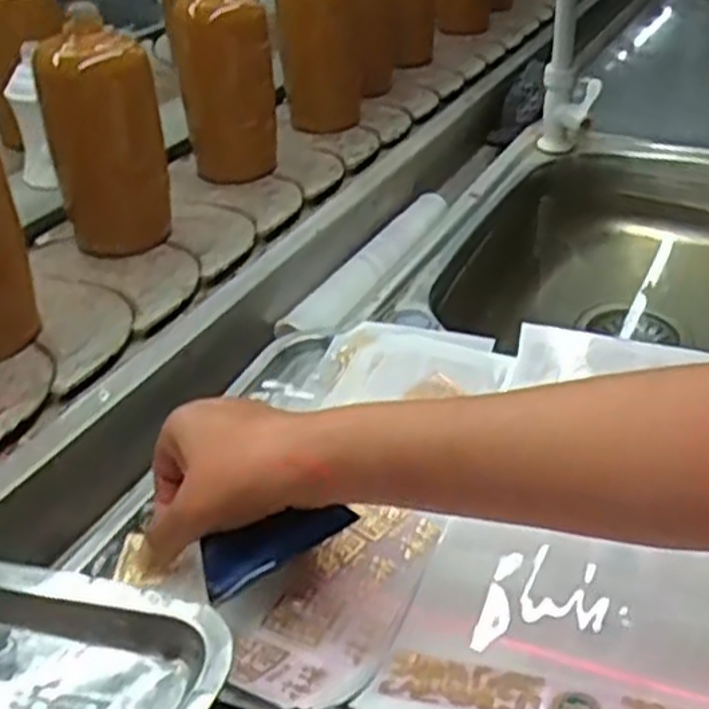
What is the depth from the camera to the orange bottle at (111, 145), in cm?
70.5
